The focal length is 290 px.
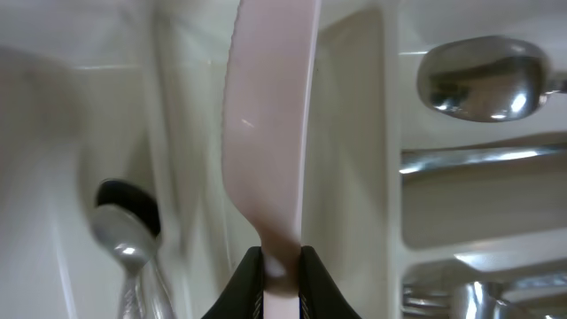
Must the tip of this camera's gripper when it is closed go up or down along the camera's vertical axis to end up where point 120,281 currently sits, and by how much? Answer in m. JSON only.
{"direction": "down", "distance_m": 0.029}

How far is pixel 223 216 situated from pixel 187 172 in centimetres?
2.8

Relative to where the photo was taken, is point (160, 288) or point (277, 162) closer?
point (277, 162)

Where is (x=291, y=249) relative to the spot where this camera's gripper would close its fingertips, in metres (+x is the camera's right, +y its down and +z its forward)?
(0.003, -0.006, -0.006)

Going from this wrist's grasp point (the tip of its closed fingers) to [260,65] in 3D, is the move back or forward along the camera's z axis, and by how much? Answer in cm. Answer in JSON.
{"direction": "back", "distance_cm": 1.8}

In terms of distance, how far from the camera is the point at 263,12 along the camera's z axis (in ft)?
0.246

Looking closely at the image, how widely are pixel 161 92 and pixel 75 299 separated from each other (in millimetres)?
118

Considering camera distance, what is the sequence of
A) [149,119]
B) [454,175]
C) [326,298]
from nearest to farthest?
[326,298], [149,119], [454,175]

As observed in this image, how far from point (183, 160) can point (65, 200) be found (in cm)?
6.4

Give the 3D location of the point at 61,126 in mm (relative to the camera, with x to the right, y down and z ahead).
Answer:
(-106, -16, 135)

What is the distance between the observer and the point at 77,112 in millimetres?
135

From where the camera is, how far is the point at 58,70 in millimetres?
130

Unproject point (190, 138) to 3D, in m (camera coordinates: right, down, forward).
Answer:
(-0.044, -0.010, 0.135)

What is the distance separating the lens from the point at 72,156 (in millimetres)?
138

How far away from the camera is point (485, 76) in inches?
5.82

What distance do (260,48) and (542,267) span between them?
22.1cm

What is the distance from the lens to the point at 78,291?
146mm

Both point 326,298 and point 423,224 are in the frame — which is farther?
point 423,224

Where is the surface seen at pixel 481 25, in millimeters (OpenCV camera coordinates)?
(95, -65, 138)

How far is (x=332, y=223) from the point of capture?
0.150m

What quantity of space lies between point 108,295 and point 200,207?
7.0 cm

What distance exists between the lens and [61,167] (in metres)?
0.138

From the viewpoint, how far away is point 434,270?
0.543 ft

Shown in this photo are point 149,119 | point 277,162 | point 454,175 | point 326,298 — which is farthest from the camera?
point 454,175

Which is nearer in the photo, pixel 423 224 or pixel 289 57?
pixel 289 57

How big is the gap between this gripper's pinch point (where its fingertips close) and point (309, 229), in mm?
60

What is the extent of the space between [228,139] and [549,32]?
0.175 metres
